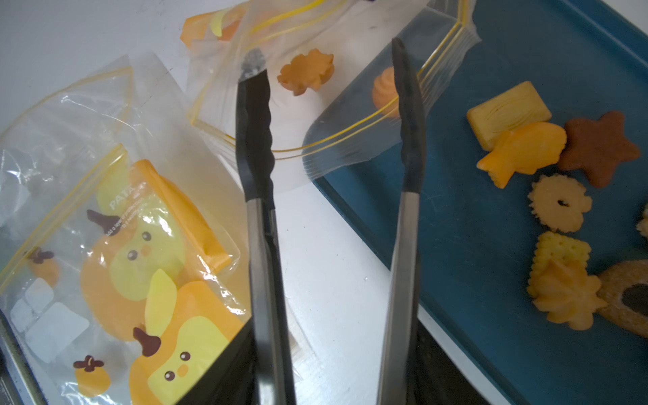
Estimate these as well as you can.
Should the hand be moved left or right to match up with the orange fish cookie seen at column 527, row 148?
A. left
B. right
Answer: B.
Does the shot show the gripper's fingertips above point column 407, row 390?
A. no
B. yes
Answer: B.
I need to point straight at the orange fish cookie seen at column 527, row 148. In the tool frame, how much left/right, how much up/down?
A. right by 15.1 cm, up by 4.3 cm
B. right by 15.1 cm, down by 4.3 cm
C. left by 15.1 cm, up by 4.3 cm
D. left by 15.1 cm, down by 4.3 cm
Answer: A.
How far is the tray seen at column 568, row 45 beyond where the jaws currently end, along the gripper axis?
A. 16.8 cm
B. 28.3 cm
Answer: A.
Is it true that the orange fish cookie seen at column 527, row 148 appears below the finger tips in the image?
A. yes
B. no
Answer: B.
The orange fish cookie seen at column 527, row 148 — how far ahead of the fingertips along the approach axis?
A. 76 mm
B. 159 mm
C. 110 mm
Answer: C.
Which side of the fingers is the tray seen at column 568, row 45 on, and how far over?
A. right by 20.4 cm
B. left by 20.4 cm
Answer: A.
